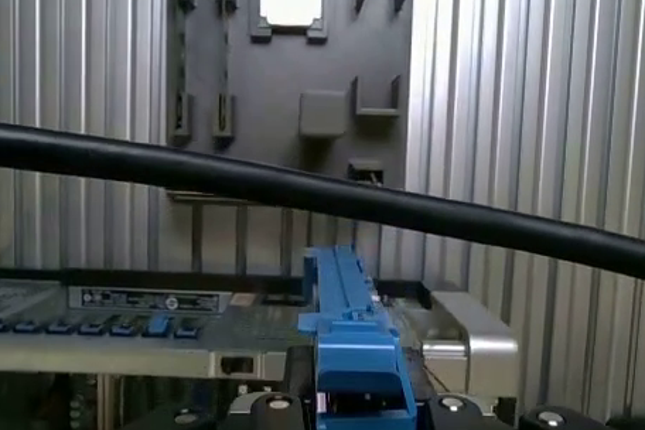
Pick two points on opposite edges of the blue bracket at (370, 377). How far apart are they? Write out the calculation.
Real span ≈ 2.0 cm
Endpoints: (316, 385), (408, 372)
Apparent span = √((408 − 316)² + (385 − 372)²) = 93 px
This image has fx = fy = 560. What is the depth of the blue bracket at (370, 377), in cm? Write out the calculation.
Distance = focal length × real span / apparent span = 560 × 2.0 / 93 = 12.0 cm
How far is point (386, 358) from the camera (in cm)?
11.9
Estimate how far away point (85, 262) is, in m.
0.492
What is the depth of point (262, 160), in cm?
47.5
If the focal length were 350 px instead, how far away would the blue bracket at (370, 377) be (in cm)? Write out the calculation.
Distance = focal length × real span / apparent span = 350 × 2.0 / 93 = 7.5 cm
